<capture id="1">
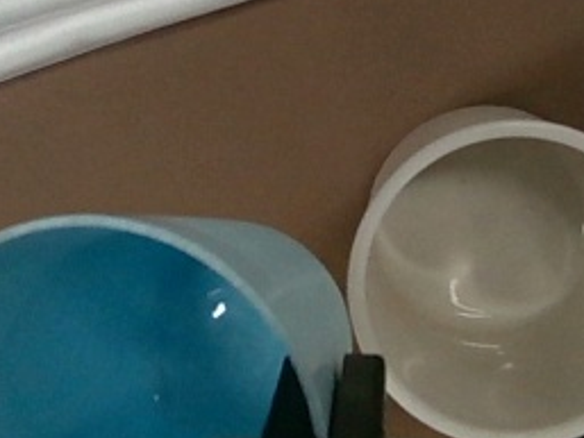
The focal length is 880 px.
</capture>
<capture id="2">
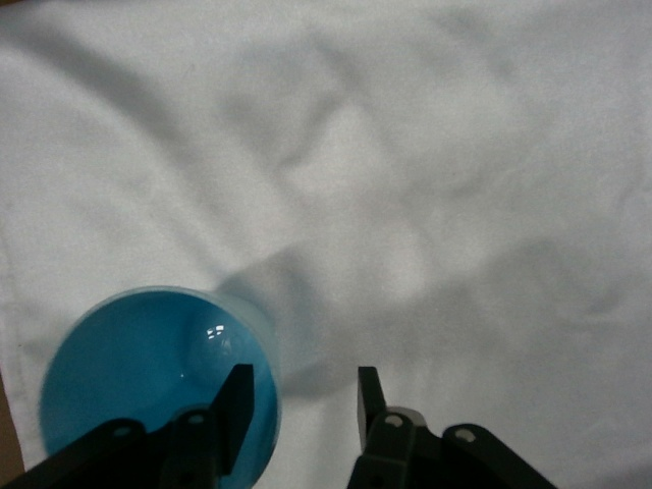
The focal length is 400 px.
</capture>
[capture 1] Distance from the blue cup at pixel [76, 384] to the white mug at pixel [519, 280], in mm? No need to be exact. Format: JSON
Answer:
{"answer_mm": 176}
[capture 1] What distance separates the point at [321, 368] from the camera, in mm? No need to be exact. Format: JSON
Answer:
{"answer_mm": 152}
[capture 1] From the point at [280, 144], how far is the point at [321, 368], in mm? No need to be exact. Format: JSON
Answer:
{"answer_mm": 180}
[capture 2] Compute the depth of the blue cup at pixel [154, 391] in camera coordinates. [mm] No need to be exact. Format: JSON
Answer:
{"answer_mm": 179}
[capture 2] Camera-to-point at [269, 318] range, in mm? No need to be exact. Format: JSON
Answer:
{"answer_mm": 204}
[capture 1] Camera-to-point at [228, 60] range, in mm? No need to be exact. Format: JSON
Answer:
{"answer_mm": 320}
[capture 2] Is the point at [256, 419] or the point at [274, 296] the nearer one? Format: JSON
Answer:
{"answer": "point at [256, 419]"}
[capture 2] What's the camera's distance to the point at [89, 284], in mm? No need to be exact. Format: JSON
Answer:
{"answer_mm": 203}
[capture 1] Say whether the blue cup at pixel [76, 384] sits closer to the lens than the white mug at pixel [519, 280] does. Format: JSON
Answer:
{"answer": true}
